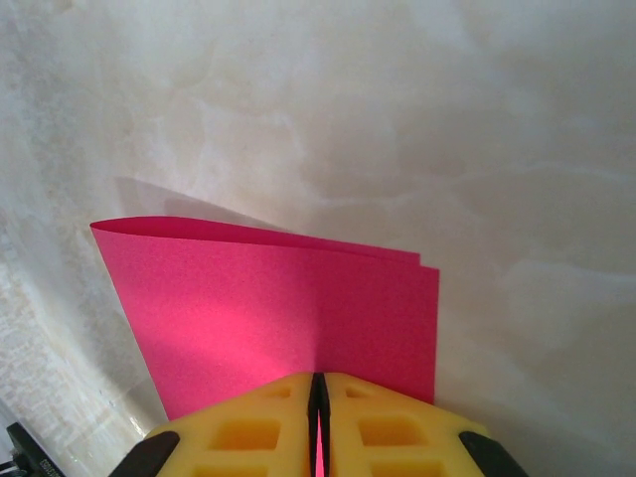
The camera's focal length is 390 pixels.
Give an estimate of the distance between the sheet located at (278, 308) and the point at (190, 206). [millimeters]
around 36 mm
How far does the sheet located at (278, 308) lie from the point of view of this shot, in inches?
around 3.6 in
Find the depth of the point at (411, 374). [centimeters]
around 7.7 cm
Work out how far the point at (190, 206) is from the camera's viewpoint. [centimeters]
around 10.1 cm
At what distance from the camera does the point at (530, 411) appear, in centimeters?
around 6.5 cm
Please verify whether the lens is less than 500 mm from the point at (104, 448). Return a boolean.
true
